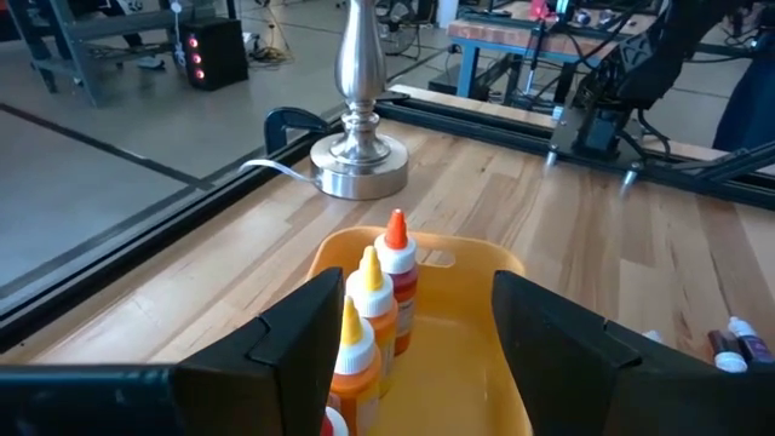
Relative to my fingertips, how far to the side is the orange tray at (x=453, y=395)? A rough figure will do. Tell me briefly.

It's 3 centimeters to the right.

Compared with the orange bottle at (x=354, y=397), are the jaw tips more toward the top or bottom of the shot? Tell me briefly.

The jaw tips are closer to the top edge than the orange bottle at (x=354, y=397).

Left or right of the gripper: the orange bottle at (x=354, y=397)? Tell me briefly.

Easy: left.

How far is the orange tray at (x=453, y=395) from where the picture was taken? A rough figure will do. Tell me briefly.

I'd say 27 centimeters.

